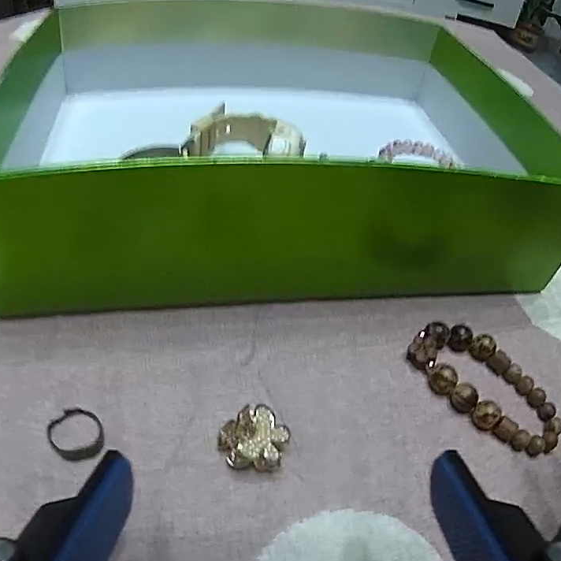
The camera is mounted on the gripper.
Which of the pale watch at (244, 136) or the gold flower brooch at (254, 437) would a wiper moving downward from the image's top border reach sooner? The pale watch.
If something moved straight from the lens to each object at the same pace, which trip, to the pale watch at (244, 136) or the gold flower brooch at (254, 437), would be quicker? The gold flower brooch.
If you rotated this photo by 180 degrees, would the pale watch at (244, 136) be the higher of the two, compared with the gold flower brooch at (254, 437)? No.
